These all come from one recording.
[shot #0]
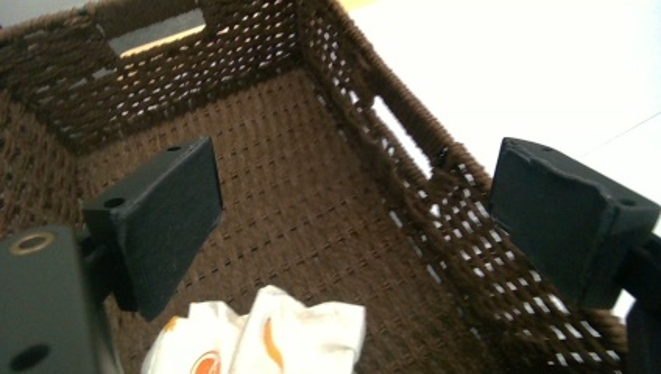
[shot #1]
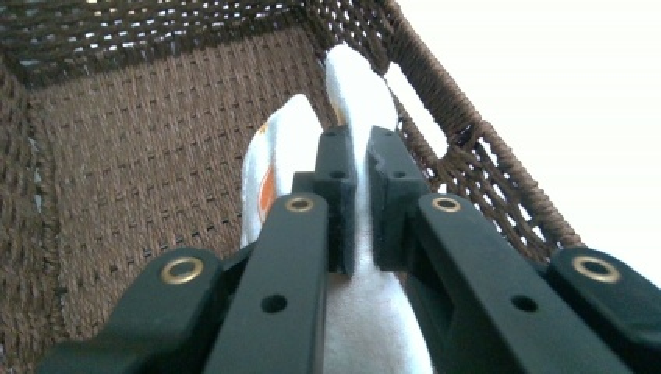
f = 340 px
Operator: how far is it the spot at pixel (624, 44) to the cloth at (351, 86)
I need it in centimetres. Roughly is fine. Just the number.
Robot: 49
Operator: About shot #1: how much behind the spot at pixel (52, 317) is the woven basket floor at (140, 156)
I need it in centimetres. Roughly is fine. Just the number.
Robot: 6
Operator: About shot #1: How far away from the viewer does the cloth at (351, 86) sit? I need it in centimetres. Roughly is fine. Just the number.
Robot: 13
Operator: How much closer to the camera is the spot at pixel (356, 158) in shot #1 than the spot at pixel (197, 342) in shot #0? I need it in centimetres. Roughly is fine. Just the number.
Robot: 12
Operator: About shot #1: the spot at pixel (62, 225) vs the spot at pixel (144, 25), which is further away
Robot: spot at pixel (144, 25)
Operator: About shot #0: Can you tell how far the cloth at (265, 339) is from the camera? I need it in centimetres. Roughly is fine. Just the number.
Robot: 20
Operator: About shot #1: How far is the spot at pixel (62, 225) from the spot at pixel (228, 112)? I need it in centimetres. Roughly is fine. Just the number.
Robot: 14
